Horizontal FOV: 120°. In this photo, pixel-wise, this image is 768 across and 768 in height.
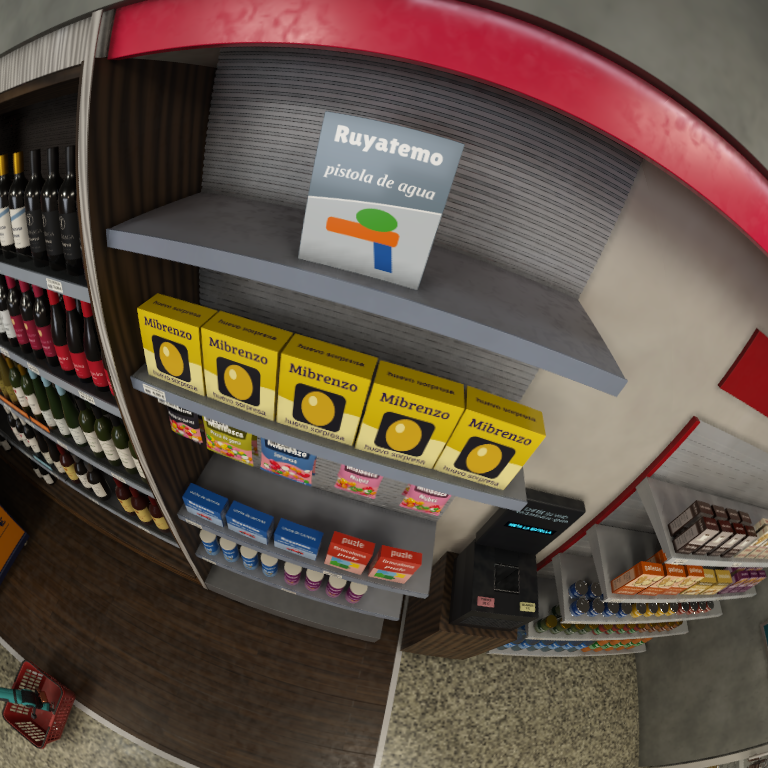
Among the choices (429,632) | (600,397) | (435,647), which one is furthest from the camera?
(435,647)

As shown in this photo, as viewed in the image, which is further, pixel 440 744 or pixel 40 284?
pixel 440 744

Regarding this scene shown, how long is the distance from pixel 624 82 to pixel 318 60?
616 mm

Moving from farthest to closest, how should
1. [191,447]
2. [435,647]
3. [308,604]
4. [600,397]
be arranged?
1. [308,604]
2. [435,647]
3. [191,447]
4. [600,397]

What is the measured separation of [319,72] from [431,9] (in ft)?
1.429

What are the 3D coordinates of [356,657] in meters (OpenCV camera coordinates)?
(-0.153, 1.521, 1.649)

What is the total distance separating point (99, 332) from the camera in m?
0.633

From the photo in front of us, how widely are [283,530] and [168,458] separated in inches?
18.23

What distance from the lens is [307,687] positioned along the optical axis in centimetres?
145.1

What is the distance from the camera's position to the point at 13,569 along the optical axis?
1239 millimetres

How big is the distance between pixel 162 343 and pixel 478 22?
2.666 feet

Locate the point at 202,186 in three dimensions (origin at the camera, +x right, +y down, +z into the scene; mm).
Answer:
(-472, -514, 781)

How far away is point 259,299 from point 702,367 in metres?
1.356

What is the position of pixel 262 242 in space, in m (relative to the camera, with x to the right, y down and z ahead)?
(-0.212, -0.247, 0.585)

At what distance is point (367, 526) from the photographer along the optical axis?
138.1 centimetres

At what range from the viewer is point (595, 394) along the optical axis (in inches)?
38.76

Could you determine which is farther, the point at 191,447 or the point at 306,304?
the point at 191,447

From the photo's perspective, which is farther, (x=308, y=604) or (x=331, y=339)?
(x=308, y=604)

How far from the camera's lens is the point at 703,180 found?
1.026ft

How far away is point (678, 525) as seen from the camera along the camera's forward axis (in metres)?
0.888

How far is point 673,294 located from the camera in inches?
29.41

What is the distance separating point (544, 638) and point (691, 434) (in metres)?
1.217

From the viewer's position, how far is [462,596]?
1.358 meters
